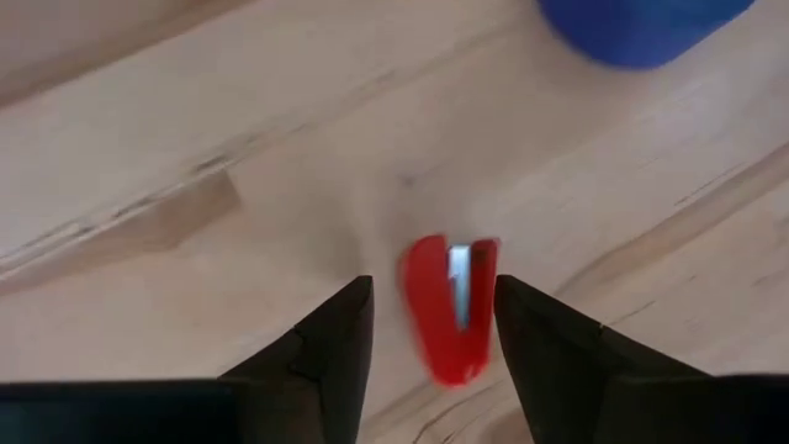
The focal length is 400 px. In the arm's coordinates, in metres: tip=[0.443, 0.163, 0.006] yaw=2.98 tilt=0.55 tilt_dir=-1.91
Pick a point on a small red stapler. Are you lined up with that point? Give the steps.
Small red stapler: pixel (453, 310)
Going straight down, the gripper lands at: (438, 289)
Error right in the picture ≈ 0.004 m
Error up in the picture ≈ -0.005 m
Picture right, in the arm's axes = (cos(yaw), sin(yaw)) = (cos(2.98), sin(2.98)) = (-0.987, 0.161)
Picture up, in the arm's axes = (-sin(yaw), cos(yaw)) = (-0.161, -0.987)
Move = error right · picture right + error up · picture up = 0.004 · (-0.987, 0.161) + (-0.005) · (-0.161, -0.987) = (-0.003, 0.006) m
New position = tip + move = (0.443, 0.163) + (-0.003, 0.006) = (0.440, 0.169) m
Distance to move = √((-0.003)² + 0.006²) = 0.007 m
Lined up (within 0.02 m)? 0.007 < 0.02, so yes
